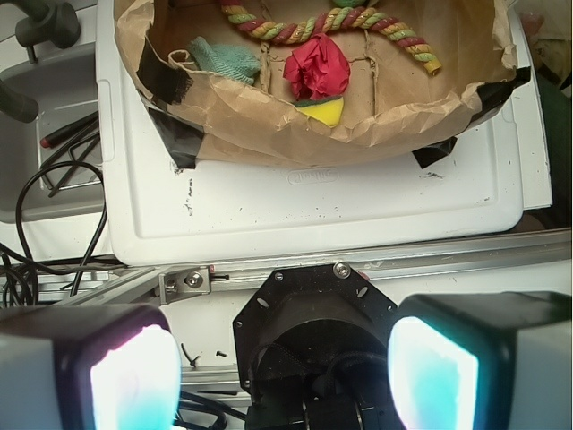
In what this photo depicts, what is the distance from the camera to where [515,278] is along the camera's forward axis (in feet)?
0.92

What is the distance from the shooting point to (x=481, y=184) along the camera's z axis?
0.909 ft

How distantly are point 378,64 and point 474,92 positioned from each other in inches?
6.06

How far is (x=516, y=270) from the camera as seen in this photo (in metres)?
0.28

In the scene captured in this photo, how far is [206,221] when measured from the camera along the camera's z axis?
11.62 inches

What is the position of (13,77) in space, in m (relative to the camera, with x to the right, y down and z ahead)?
(-0.349, -0.191, 0.358)

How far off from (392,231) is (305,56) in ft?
0.58

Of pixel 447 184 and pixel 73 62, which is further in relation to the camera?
pixel 73 62

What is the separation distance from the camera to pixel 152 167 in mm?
298

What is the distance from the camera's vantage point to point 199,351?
30.4 centimetres

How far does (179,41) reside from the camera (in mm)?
274

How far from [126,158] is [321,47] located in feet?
0.70

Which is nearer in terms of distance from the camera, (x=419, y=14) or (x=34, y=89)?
(x=419, y=14)

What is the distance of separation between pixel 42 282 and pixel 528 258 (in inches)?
20.80

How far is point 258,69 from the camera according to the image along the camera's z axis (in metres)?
0.27

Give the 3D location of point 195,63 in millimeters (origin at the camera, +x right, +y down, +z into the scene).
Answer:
(-70, -143, 265)

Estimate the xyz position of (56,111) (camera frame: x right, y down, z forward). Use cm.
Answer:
(-29.8, -14.9, 38.6)

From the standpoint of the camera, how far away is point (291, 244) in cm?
28.9

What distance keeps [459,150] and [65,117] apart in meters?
0.48

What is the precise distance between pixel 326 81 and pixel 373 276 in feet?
0.61
